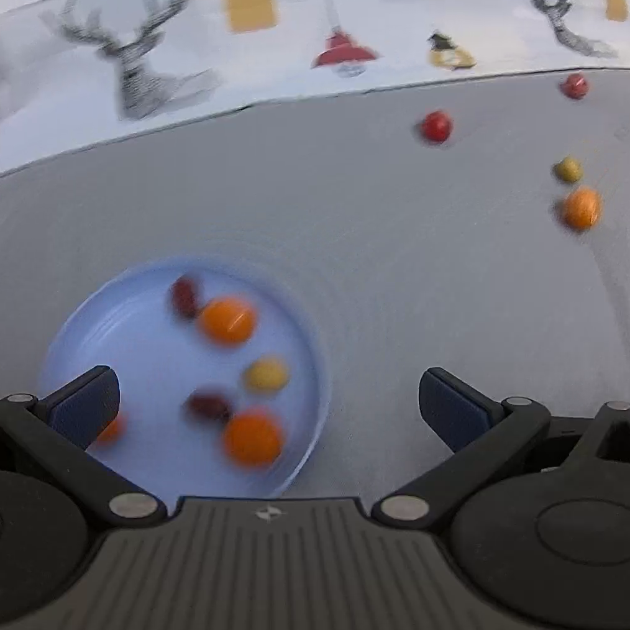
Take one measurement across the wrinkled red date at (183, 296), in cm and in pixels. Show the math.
Real size: about 3.2 cm
Endpoints: (182, 277), (186, 319)
Apparent size = sqrt((186 - 182)^2 + (319 - 277)^2) = 42 px
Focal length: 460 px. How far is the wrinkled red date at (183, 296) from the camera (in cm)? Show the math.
Depth = focal length * real size / apparent size = 460 * 3.2 / 42 = 35.0 cm
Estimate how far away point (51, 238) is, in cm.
39.6
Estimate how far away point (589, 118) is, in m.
0.442
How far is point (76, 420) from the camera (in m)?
0.108
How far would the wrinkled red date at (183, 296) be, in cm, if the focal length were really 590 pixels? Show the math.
Depth = focal length * real size / apparent size = 590 * 3.2 / 42 = 45.0 cm
